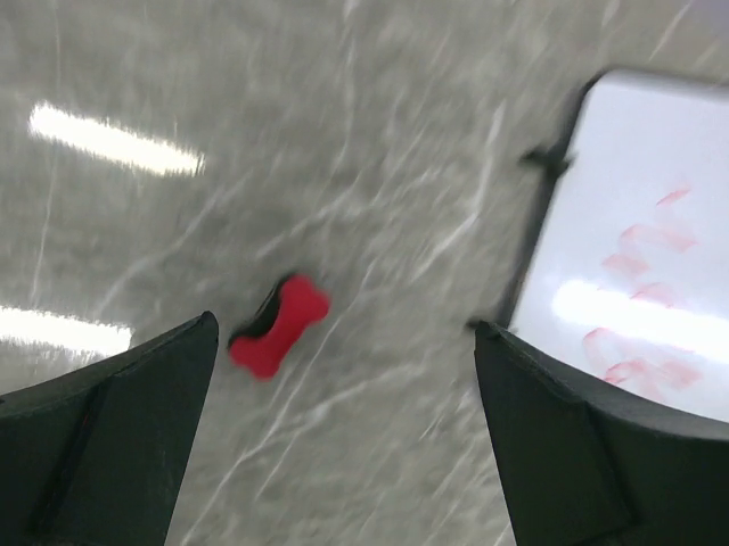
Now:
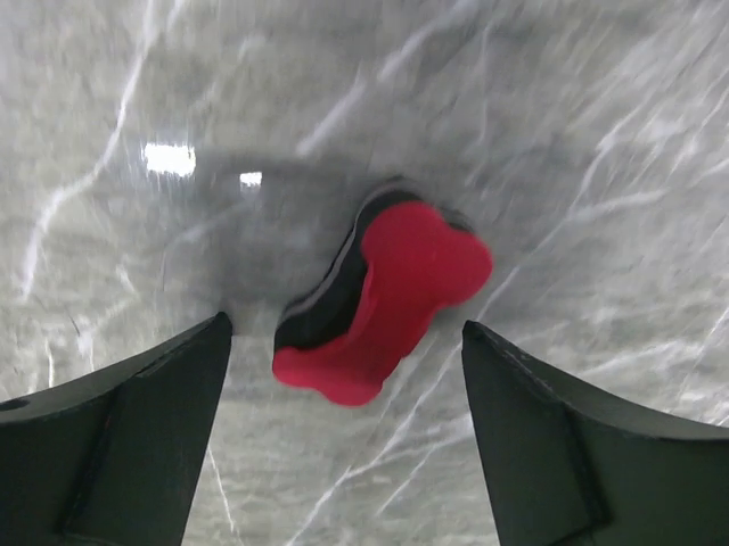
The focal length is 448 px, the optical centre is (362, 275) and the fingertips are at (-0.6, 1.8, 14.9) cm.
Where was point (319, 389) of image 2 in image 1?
[254, 370]
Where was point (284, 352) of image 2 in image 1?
[239, 339]
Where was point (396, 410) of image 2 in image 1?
[279, 401]
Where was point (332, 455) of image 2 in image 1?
[237, 438]
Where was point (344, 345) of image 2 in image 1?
[266, 338]
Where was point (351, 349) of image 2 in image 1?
[268, 341]
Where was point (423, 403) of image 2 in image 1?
[293, 397]
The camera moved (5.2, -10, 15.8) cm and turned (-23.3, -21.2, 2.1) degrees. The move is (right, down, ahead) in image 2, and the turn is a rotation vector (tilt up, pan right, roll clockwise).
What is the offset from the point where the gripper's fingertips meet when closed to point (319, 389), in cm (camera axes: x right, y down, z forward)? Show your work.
Same point in image 1: (254, 370)
Lens distortion: small
With the camera's turn undone = (254, 370) rotated by (23.3, 21.2, -2.1) degrees = (425, 184)
Shift in y = 184 - 389 = -205 px
Pixels from centre = 184 - 275 = -91 px
Depth = (focal length × move down - pixels from centre × move ahead) / shift = (448 × (-10) - (-91) × 15.8) / (-205) = (-4480 - (-1437.8)) / (-205) = -3042.2 / (-205) = 14.8 cm
Right of the camera = (x - centre x) × depth / focal length = (319 - 362) × 14.8 / 448 = -1.4 cm
Down from the camera = (y - centre y) × depth / focal length = (389 - 275) × 14.8 / 448 = 3.8 cm
Offset = (right, down, depth) - fingertips = (-1.4, 3.8, 14.8) - (-0.6, 1.8, 14.9) = (-0.8, 2.0, -0.1) cm
Between the fingers? maybe
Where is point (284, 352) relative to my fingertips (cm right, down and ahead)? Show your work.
Same point in image 1: (239, 339)
Lens distortion: small
With the camera's turn undone = (239, 339) rotated by (23.3, 21.2, -2.1) degrees = (408, 154)
Shift in y = 154 - 352 = -198 px
Pixels from centre = 154 - 275 = -121 px
Depth = (focal length × move down - pixels from centre × move ahead) / shift = (448 × (-10) - (-121) × 15.8) / (-198) = (-4480 - (-1911.8)) / (-198) = -2568.2 / (-198) = 13.0 cm
Right of the camera = (x - centre x) × depth / focal length = (284 - 362) × 13.0 / 448 = -2.3 cm
Down from the camera = (y - centre y) × depth / focal length = (352 - 275) × 13.0 / 448 = 2.2 cm
Offset = (right, down, depth) - fingertips = (-2.3, 2.2, 13.0) - (-0.6, 1.8, 14.9) = (-1.7, 0.4, -1.9) cm
Between the fingers? maybe
